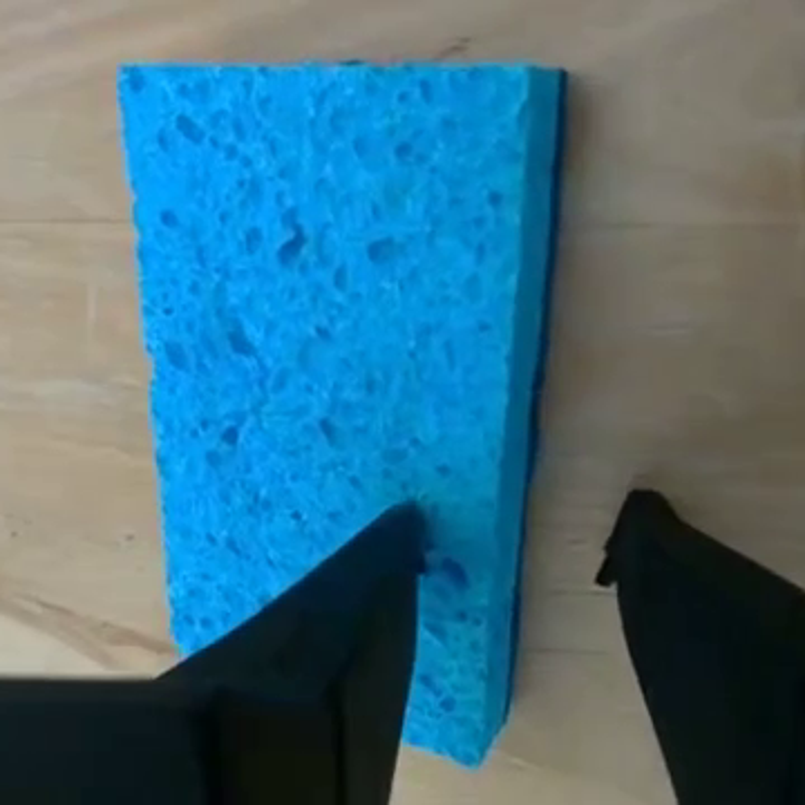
Identify whether the sponge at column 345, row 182 is left or right of the gripper in the image.
left
wrist view, how much up or down to line the jaws with the sponge (centimeters)?
up by 5.0 centimeters
